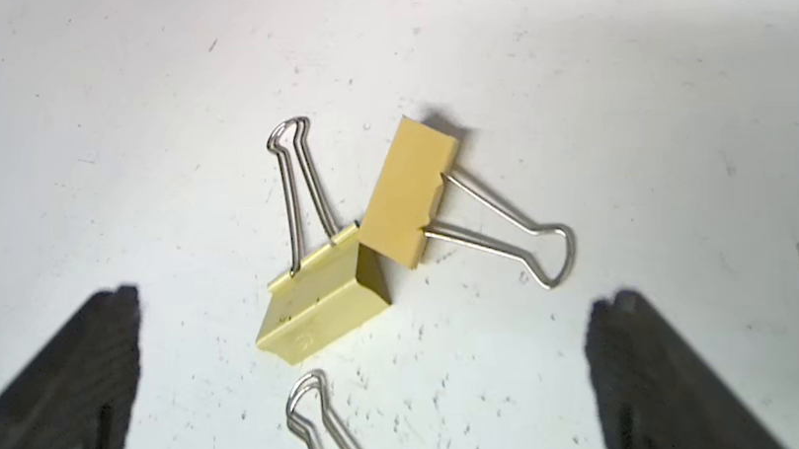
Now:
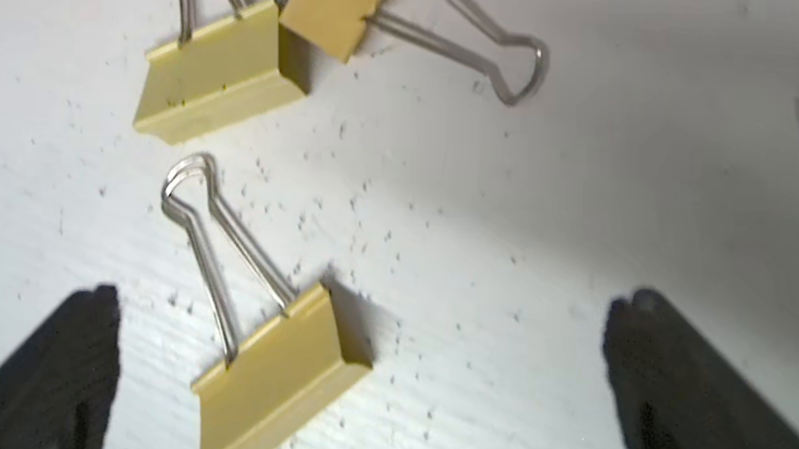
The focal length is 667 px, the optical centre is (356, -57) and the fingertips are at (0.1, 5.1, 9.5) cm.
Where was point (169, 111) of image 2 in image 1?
[280, 326]
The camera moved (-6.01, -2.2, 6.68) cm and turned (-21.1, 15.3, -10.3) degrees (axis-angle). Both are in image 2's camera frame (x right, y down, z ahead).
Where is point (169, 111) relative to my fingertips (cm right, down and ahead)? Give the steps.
In image 1: (280, 326)
Lens distortion: small
Corrected for the turn = (280, 326) rotated by (21.1, -15.3, 10.3) degrees = (66, 29)
Parallax in x = 66 − 169 = -103 px
Pixels from centre = 66 − 356 = -290 px
Depth = (focal length × move right − pixels from centre × move ahead) / parallax = (667 × (-6.01) − (-290) × 6.68) / (-103) = (-4008.67 − (-1937.2)) / (-103) = -2071.47 / (-103) = 20.1 cm
Right of the camera ≈ -5.7 cm
Down from the camera ≈ 4.7 cm
From the fingertips = (right, down, depth) − fingertips = (-5.7, 4.7, 20.1) − (0.1, 5.1, 9.5) = (-5.8, -0.4, 10.6) cm
Is that point where the fingertips would close? no
